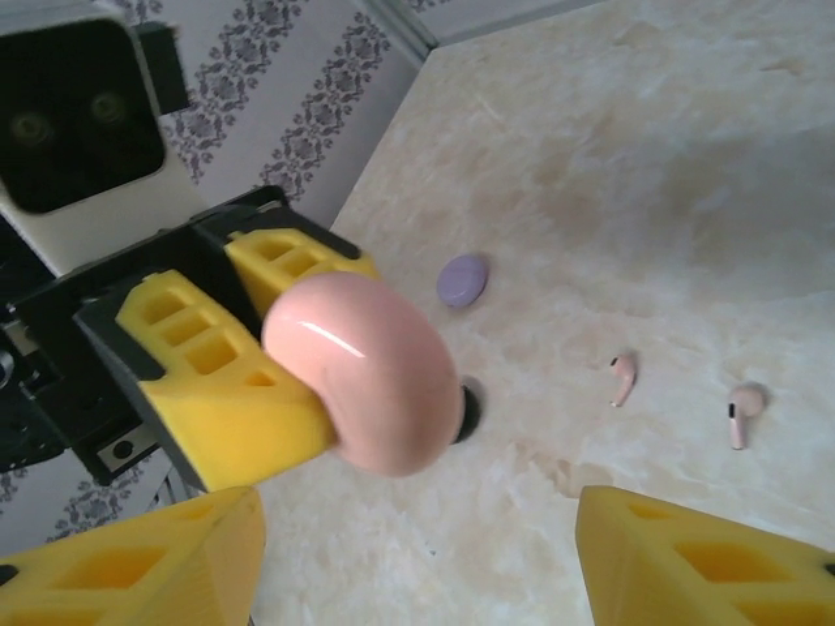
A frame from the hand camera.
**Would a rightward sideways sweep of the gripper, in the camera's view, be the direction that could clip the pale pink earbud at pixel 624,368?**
yes

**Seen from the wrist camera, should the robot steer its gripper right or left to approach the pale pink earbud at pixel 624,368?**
right

